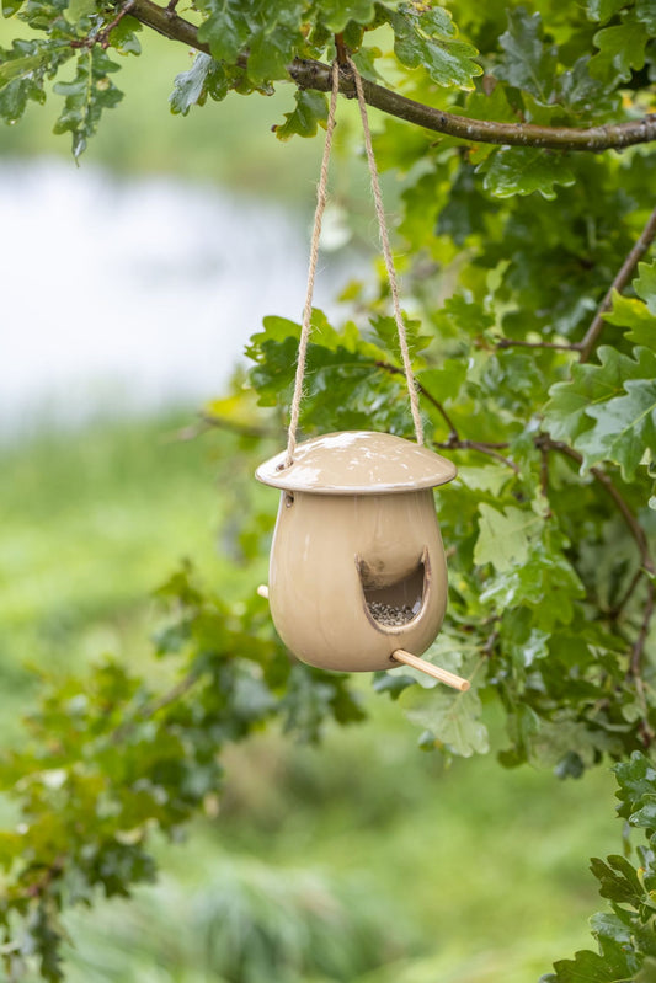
Input: how long is the twine hanging cord @ (x=314, y=260) actually, not in the image
(in m)
Output: 0.32
Input: the feeder opening, width
(in m)
Output: 0.05
Input: How long is the beige bird feeder @ (x=360, y=517) please in m?
Output: 0.48
